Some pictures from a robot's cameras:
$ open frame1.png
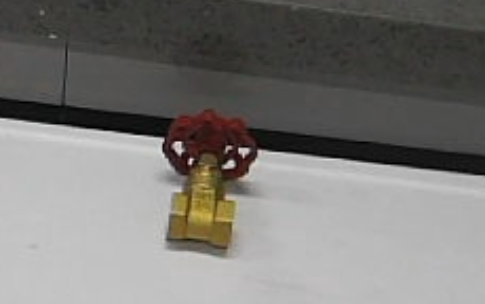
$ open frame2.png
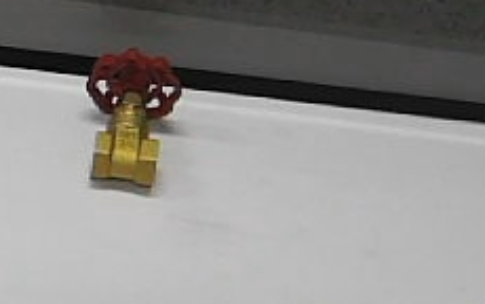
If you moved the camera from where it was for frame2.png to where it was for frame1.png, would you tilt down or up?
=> up
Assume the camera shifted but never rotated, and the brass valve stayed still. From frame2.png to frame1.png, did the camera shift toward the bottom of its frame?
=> no
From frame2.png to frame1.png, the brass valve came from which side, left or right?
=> left
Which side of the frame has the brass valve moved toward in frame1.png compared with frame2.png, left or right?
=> right
